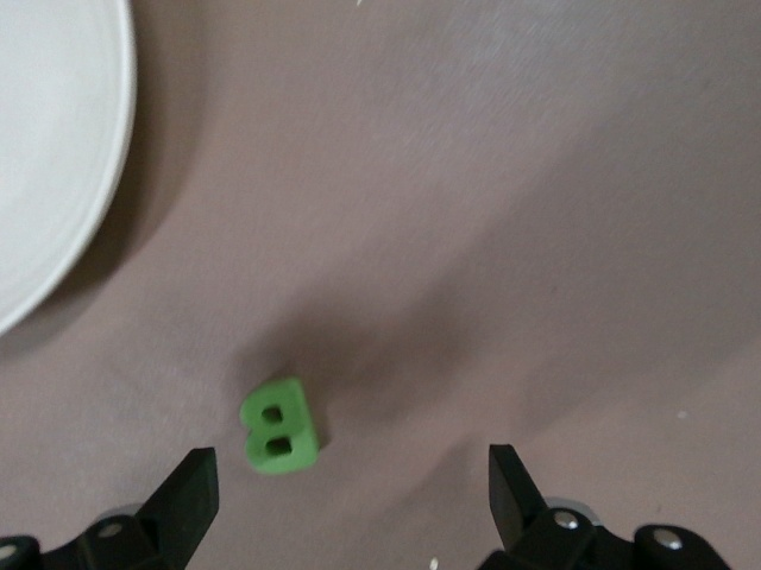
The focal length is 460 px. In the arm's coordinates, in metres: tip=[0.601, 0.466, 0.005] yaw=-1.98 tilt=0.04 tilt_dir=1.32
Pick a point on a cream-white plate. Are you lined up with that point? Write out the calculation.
Cream-white plate: at (67, 50)
Spot straight below the gripper: (354, 448)
Offset right in the picture ≈ -0.090 m
Offset up in the picture ≈ 0.139 m
Picture right, in the arm's axes = (cos(yaw), sin(yaw)) = (cos(-1.98), sin(-1.98)) = (-0.398, -0.917)
Picture up, in the arm's axes = (-sin(yaw), cos(yaw)) = (0.917, -0.398)
Move = offset right × picture right + offset up × picture up = -0.090 × (-0.398, -0.917) + 0.139 × (0.917, -0.398) = (0.163, 0.027) m
Goal = tip + move = (0.601, 0.466) + (0.163, 0.027) = (0.764, 0.493) m
Length of the move = √(0.163² + 0.027²) = 0.165 m
Lined up (within 0.02 m)? 0.165 ≥ 0.02, so no
